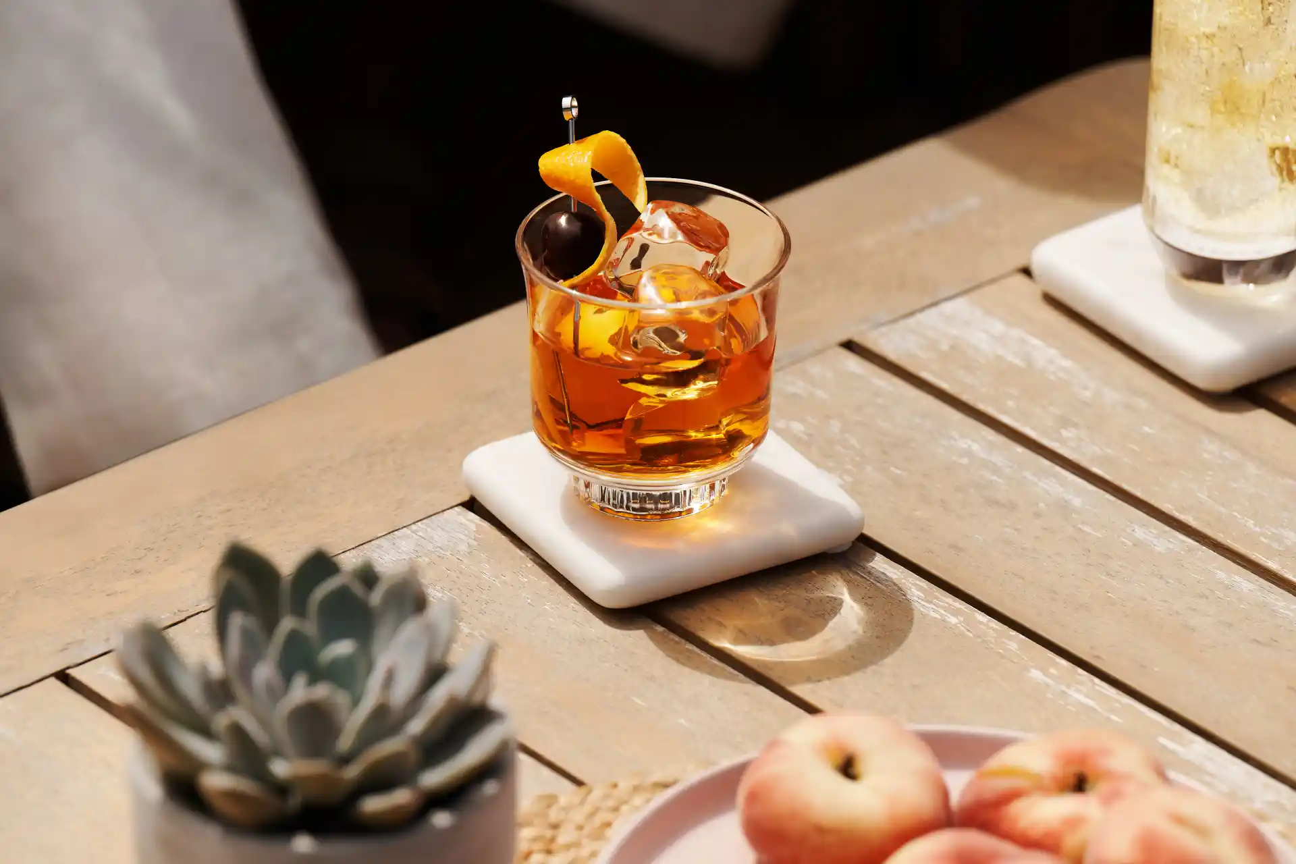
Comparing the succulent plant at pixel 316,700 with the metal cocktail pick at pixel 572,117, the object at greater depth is the metal cocktail pick.
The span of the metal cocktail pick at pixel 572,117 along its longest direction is 11.1 centimetres.
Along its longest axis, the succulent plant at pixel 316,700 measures 9.3 centimetres.
